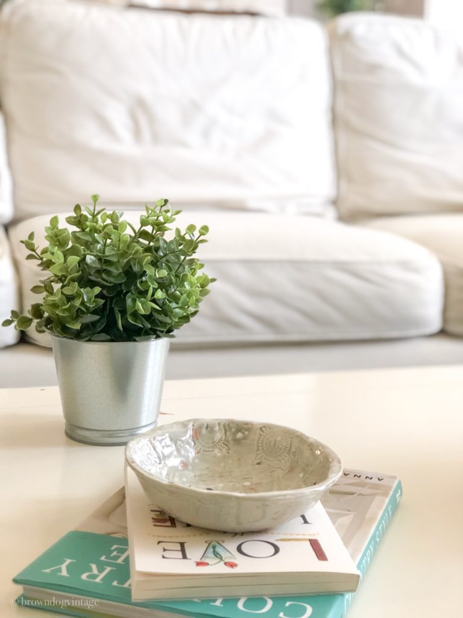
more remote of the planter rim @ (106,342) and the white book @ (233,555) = The planter rim
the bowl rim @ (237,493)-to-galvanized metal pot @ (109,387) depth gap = 25 cm
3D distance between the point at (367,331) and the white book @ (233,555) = 115 cm
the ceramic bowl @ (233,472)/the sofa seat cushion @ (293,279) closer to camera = The ceramic bowl
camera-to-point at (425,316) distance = 201 cm
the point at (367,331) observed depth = 198 cm
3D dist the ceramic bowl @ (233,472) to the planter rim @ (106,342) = 19 cm
